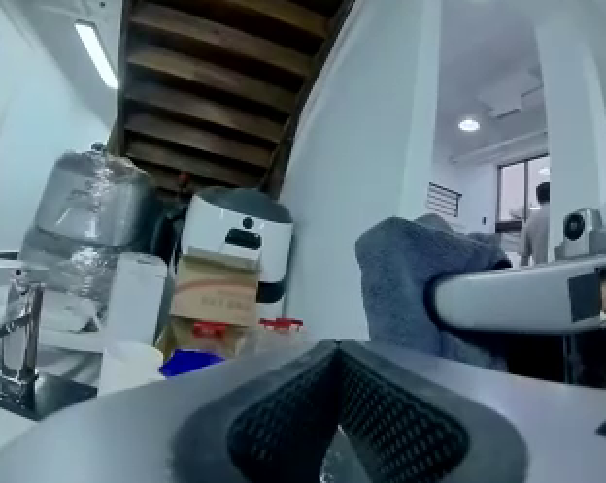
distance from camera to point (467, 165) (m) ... 6.6
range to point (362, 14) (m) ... 1.5
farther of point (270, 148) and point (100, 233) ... point (270, 148)
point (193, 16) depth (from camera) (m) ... 1.4
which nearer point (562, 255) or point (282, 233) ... point (562, 255)
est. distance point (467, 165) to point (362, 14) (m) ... 6.4
